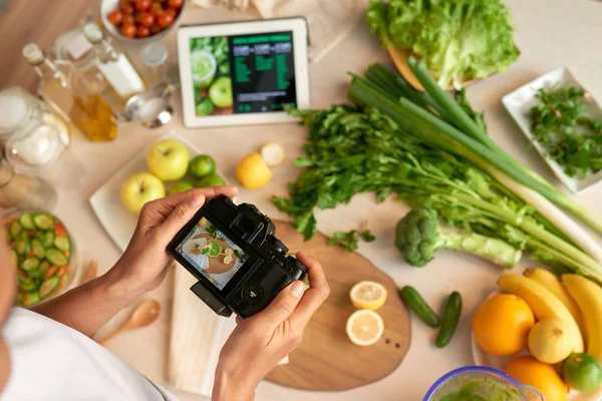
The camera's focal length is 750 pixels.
Distance of the glass bottle with cork near (71, 96) from the lens? Answer: 1.30 m
What's the range from the camera to the tablet computer? Answer: 1.26 m
What's the z-distance of the plastic container near (40, 256) from the camera? Answer: 1.21 m
Seen from the camera, which is farther off, point (215, 124) or the banana near (542, 304)? Answer: Point (215, 124)
Please estimate how far the banana near (542, 304) lies from the glass bottle with cork near (71, 96). Answer: 0.85 m
What depth would a depth sensor at the camera report for the white plate near (113, 196)? Answer: 1.26 m
2 m: is point (244, 30) farther than that from the camera? True or false? Answer: False
Report the depth value at point (18, 205). Answer: 1.27 m
